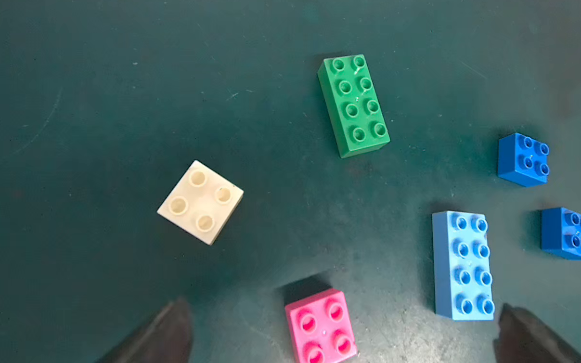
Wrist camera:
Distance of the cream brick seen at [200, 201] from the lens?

18.5 centimeters.

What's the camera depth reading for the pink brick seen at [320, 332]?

18.2 centimeters.

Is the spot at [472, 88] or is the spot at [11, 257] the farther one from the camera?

The spot at [472, 88].

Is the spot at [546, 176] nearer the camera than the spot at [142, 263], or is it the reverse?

The spot at [142, 263].

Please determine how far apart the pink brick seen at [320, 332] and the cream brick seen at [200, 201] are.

9.1 centimeters.

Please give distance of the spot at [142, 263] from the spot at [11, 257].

5.6 centimeters.

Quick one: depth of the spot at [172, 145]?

20.6 centimeters.

